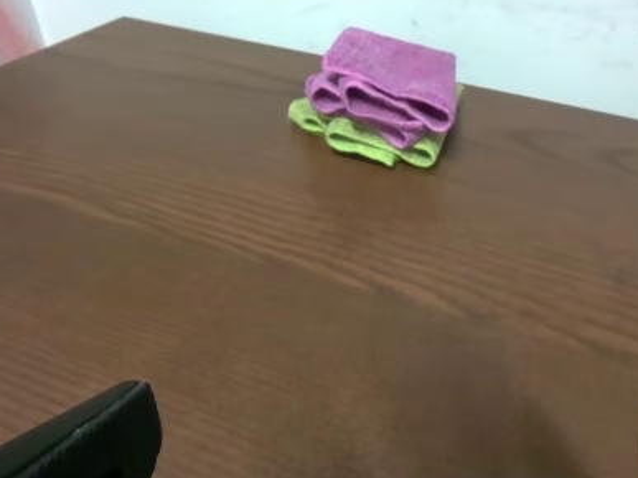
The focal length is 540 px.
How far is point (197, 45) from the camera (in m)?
0.64
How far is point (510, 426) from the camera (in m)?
0.27
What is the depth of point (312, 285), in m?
0.34
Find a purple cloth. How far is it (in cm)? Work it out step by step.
Location: (386, 83)
Edges: (319, 73), (455, 108)
Apparent size = √((455 - 319)² + (108 - 73)²) = 140 px
Real size ≈ 11.5 cm
Distance from the camera = focal length · real size / apparent size = 540 · 11.5 / 140 = 44.4 cm
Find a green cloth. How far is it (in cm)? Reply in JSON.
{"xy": [353, 139], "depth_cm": 45.1}
